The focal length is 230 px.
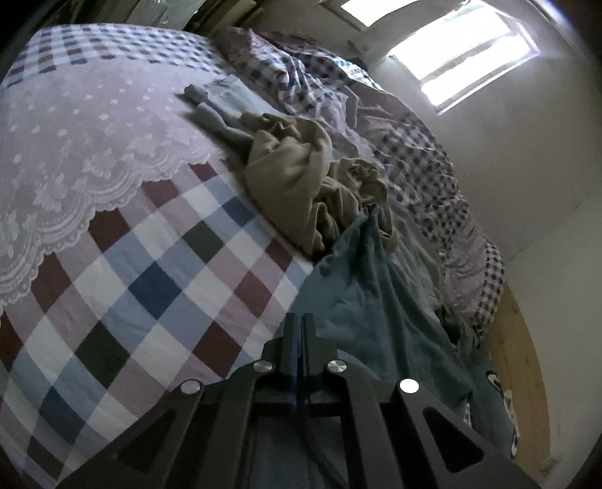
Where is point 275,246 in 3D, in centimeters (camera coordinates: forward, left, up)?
(19.6, 1.8, 1.2)

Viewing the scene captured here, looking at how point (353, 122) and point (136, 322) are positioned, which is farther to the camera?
point (353, 122)

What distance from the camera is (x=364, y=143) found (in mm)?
612

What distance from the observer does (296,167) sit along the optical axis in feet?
0.686

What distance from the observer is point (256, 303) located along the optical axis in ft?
0.507

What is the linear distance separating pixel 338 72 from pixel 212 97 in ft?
2.071

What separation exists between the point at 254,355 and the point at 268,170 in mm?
158

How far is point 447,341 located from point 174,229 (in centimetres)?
45.0

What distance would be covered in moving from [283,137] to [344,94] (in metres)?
0.554

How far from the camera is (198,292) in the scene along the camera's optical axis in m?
0.128

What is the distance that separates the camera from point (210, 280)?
0.138 m

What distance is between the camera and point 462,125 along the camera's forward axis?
0.881m

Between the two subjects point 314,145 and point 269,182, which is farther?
point 314,145

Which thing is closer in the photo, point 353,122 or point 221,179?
point 221,179

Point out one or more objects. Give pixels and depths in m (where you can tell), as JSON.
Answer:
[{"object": "checked bedspread", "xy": [151, 286], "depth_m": 0.110}, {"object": "grey garment", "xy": [215, 113], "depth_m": 0.209}, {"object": "rumpled checked quilt", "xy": [414, 158], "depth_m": 0.693}, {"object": "crumpled beige garment", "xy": [301, 180], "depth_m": 0.204}, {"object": "teal garment", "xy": [361, 301], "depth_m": 0.226}, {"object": "white lace cover", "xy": [75, 150]}]

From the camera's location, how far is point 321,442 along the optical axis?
4.99 inches

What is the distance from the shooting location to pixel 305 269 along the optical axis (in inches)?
8.40

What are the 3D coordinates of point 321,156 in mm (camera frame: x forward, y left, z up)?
(219, -26, 107)
